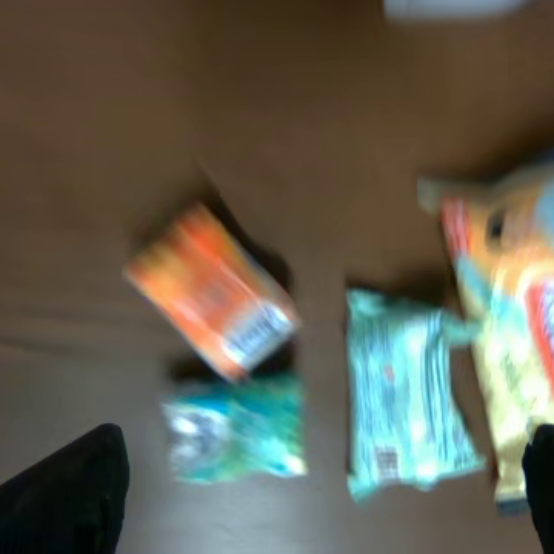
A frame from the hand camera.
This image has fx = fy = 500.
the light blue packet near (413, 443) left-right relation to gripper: right
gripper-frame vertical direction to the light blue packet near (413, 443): down
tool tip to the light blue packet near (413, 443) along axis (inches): 5.5
